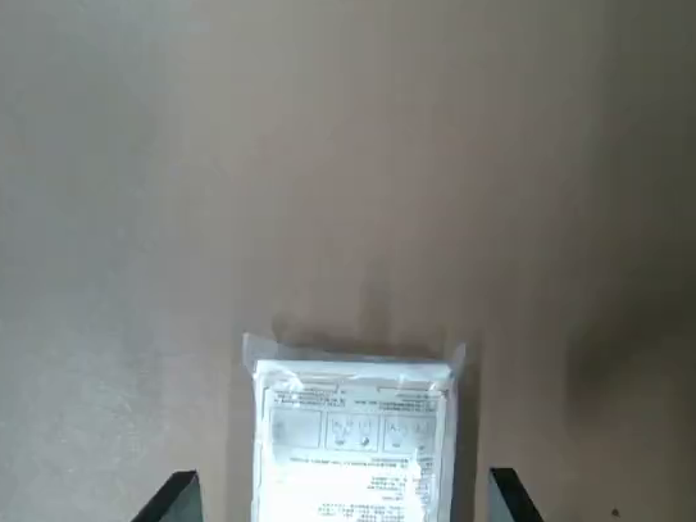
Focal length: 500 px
Question: Please estimate the fingertips' distance from the white pack near <355, 432>.
[1] 0.5 centimetres [2] 0.9 centimetres [3] 2.9 centimetres [4] 1.6 centimetres
Answer: 3

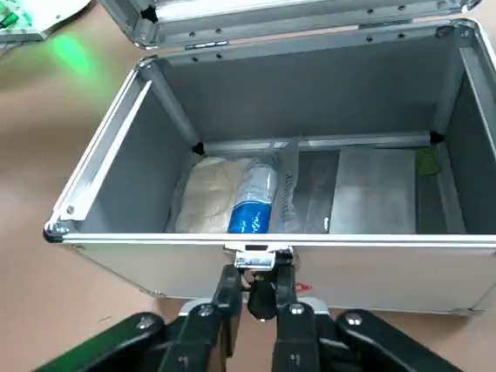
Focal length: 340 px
Question: Please estimate the fingertips' distance from the case near <370, 75>.
[1] 8.2 centimetres [2] 17.9 centimetres
Answer: 2

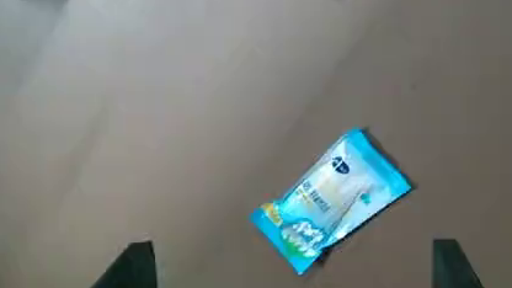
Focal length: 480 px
Question: Please estimate the fingertips' distance from the packet near <351, 182>.
[1] 26.5 centimetres [2] 39.8 centimetres [3] 17.6 centimetres
Answer: 2

